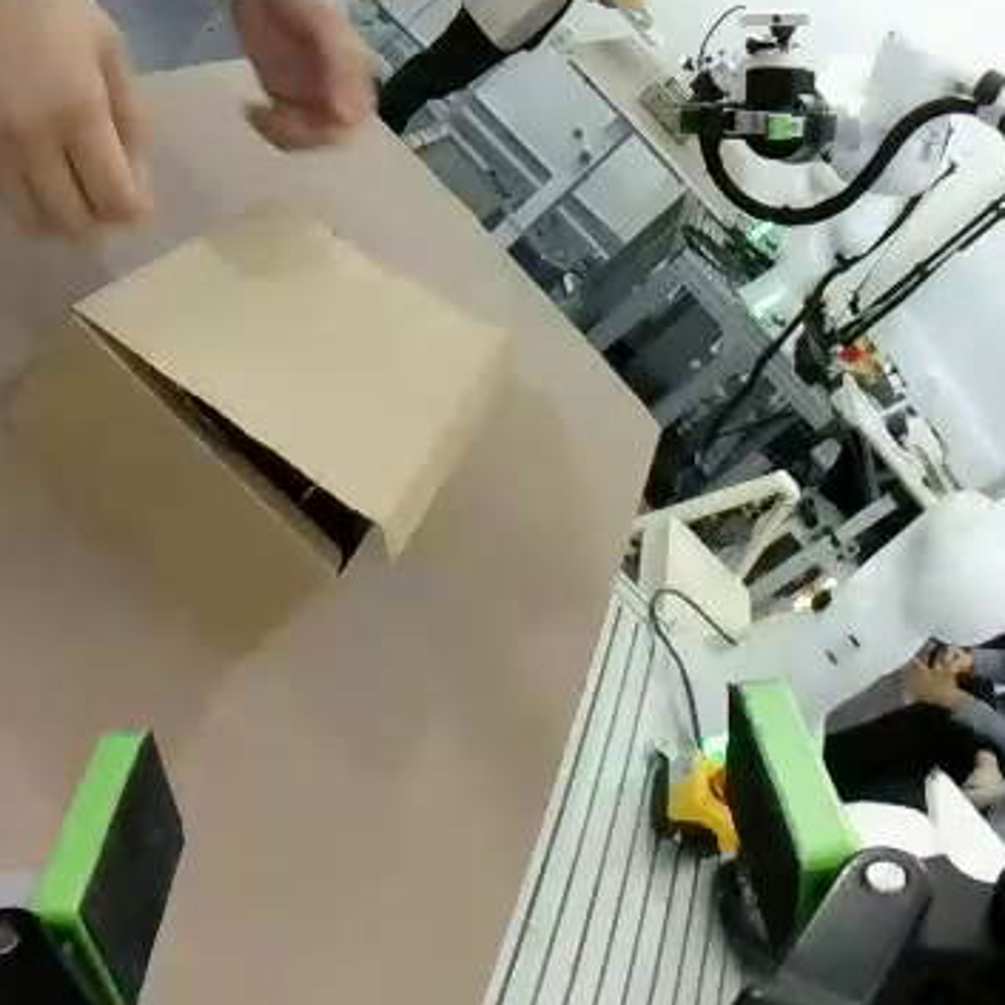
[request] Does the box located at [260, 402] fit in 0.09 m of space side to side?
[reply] No
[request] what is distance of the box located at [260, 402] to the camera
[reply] ~19.8 in
